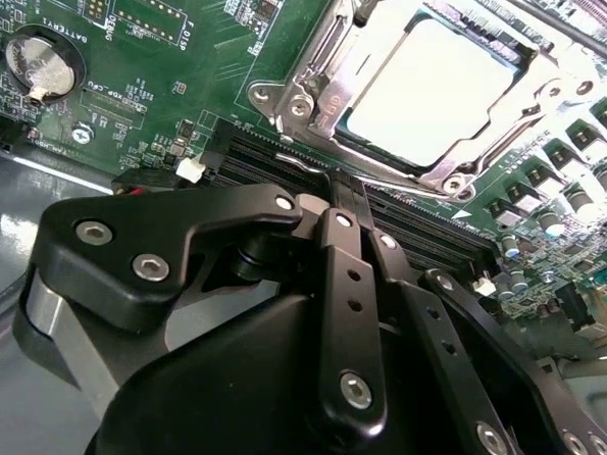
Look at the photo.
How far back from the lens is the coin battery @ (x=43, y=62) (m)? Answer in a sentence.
The coin battery @ (x=43, y=62) is at a depth of 0.124 m.

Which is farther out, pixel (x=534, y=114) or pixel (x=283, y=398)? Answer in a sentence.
Ranking pixel (x=534, y=114) and pixel (x=283, y=398) by depth, the farther comes out as pixel (x=534, y=114).

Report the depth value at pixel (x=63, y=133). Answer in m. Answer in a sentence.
Pixel (x=63, y=133) is at a depth of 0.150 m.

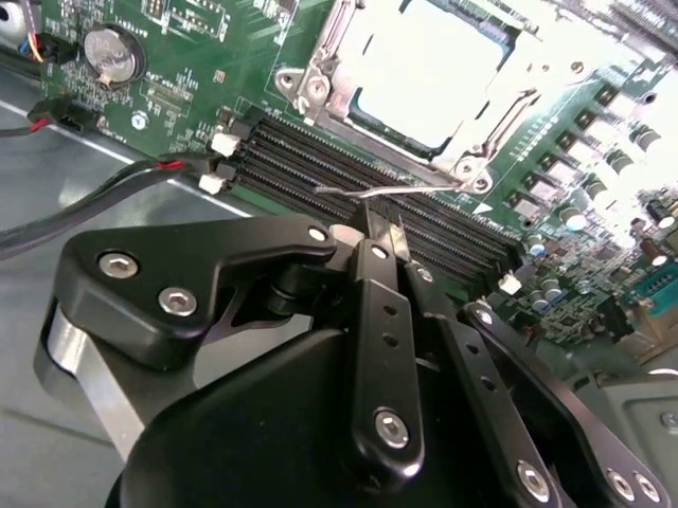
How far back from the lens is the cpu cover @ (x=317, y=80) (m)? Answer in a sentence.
The cpu cover @ (x=317, y=80) is at a depth of 0.160 m.

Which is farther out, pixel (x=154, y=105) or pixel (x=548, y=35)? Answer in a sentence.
Ranking pixel (x=154, y=105) and pixel (x=548, y=35) by depth, the farther comes out as pixel (x=154, y=105).

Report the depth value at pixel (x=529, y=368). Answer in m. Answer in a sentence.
Pixel (x=529, y=368) is at a depth of 0.103 m.

